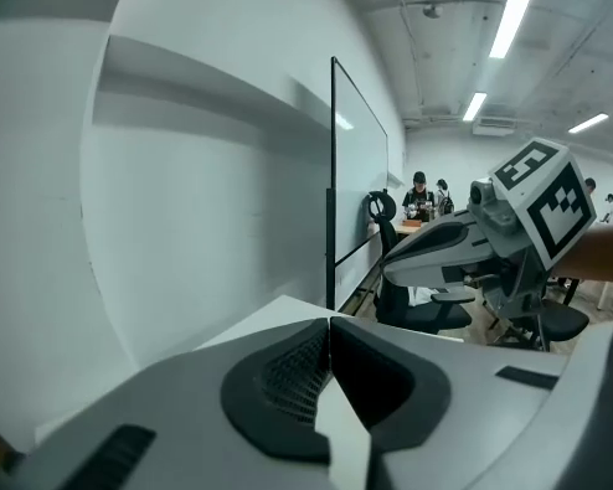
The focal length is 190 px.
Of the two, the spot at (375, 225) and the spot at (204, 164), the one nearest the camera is the spot at (204, 164).
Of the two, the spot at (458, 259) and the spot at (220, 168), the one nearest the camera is the spot at (458, 259).
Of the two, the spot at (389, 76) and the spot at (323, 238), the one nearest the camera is the spot at (323, 238).
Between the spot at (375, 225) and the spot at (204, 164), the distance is 117 cm.
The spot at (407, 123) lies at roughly 362 cm from the camera.
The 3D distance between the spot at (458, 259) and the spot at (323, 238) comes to 117 cm.
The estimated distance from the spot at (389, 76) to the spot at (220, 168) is 325 cm.
